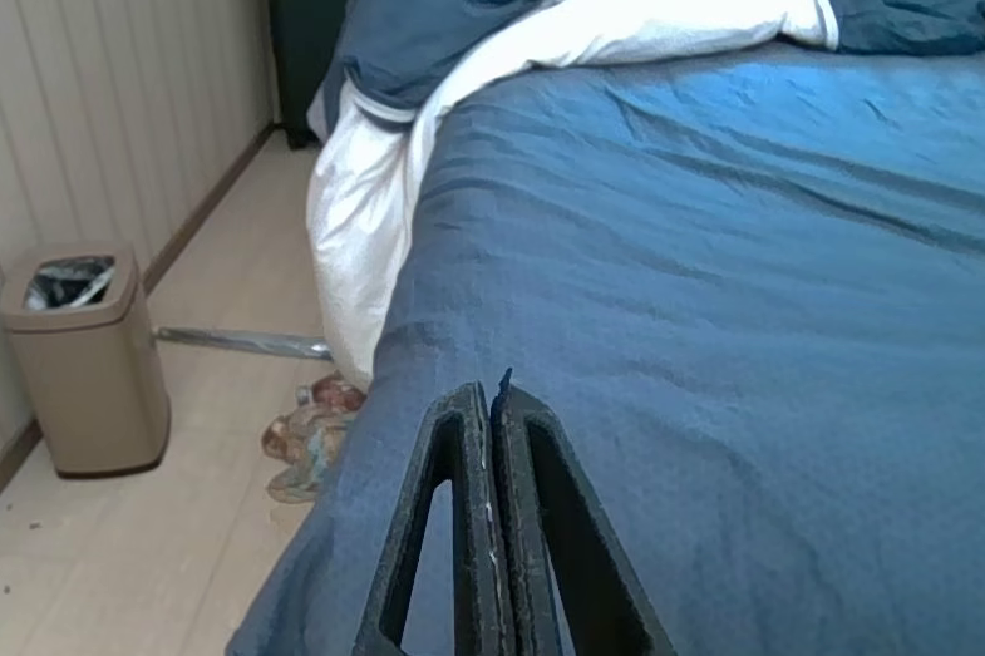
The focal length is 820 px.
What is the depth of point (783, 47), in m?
0.896
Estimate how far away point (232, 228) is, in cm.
156.6
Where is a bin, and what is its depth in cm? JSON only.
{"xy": [77, 320], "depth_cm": 94.0}
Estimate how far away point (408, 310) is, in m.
0.509
